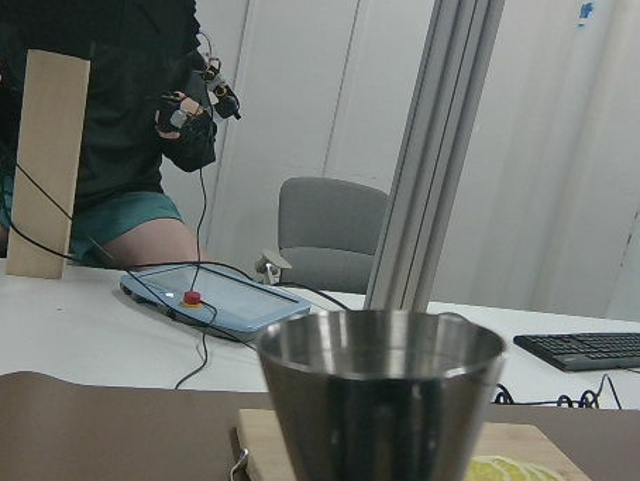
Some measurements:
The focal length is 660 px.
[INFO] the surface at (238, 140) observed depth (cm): 254
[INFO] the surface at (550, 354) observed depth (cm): 128
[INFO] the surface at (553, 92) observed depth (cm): 271
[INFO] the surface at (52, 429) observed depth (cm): 56
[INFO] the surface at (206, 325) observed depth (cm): 107
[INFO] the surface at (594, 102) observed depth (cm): 255
